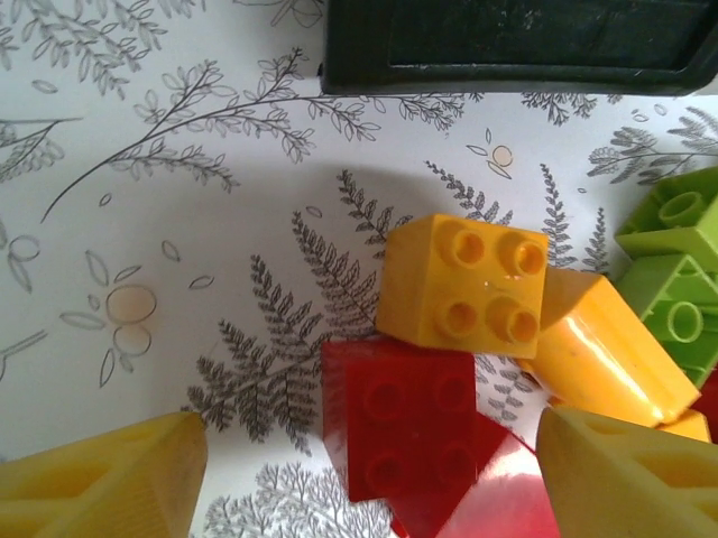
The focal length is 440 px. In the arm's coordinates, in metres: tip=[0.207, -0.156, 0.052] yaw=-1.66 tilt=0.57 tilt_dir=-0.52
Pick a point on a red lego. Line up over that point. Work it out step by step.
Red lego: pixel (404, 432)
Spot straight below the gripper: (367, 425)
Gap right in the picture: about 0.008 m
Gap up in the picture: about -0.001 m
Picture right, in the arm's axes = (cos(yaw), sin(yaw)) = (cos(-1.66), sin(-1.66)) = (-0.089, -0.996)
Picture up, in the arm's axes = (-sin(yaw), cos(yaw)) = (0.996, -0.089)
Move = gap right * picture right + gap up * picture up = 0.008 * (-0.089, -0.996) + (-0.001) * (0.996, -0.089) = (-0.002, -0.008) m
Target = tip + move = (0.207, -0.156) + (-0.002, -0.008) = (0.205, -0.164) m
Length of the move = sqrt((-0.002)^2 + (-0.008)^2) = 0.008 m
Already lined up (within 0.02 m)? 0.008 < 0.02, so yes
